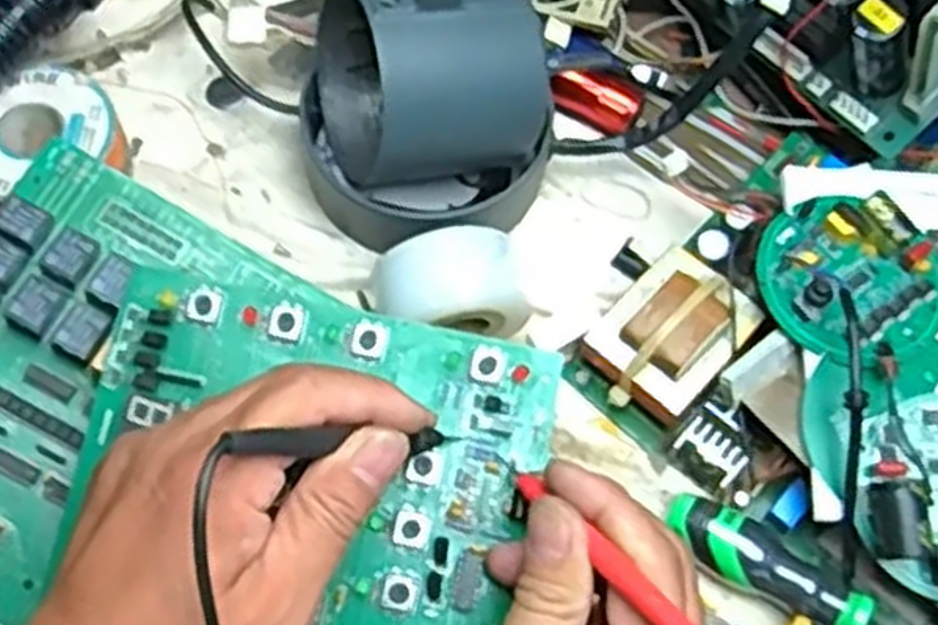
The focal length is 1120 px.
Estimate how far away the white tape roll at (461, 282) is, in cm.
45.3
